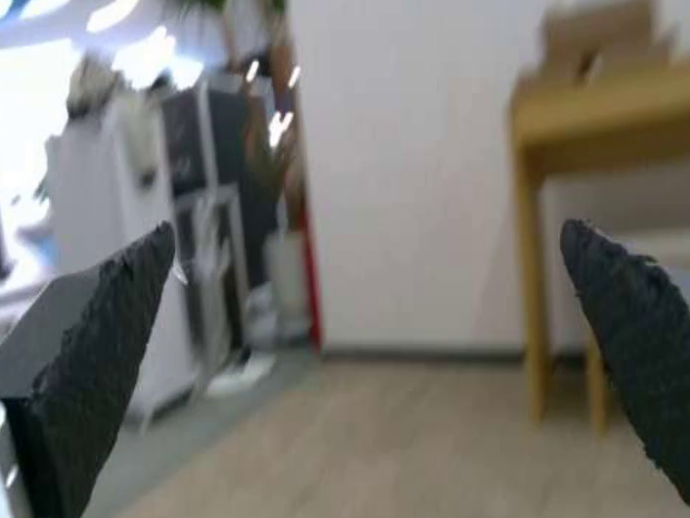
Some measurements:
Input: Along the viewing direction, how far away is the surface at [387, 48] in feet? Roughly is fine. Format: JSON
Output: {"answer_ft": 7}
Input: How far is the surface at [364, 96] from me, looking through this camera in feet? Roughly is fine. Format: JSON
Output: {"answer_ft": 7}
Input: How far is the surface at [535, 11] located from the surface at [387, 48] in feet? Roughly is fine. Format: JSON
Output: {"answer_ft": 2}
